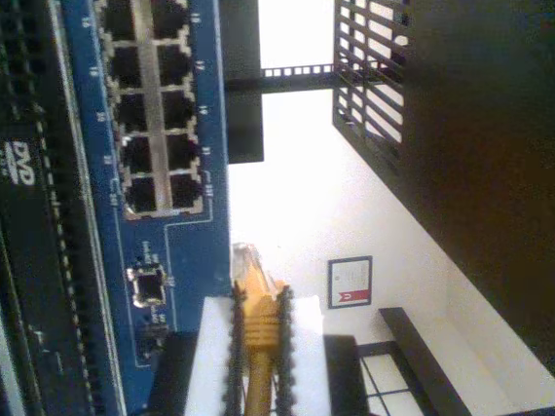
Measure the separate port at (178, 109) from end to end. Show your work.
Real size ≈ 1.1 cm
Edge pixels: (176, 92), (180, 126)
Apparent size = √((180 - 176)² + (126 - 92)²) = 34 px
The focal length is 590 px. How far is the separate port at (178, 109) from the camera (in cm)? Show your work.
Distance from the camera = focal length · real size / apparent size = 590 · 1.1 / 34 = 19.1 cm
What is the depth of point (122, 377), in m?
0.22
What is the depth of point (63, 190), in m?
0.18
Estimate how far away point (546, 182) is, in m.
0.28
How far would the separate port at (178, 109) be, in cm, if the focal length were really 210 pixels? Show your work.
Distance from the camera = focal length · real size / apparent size = 210 · 1.1 / 34 = 6.8 cm
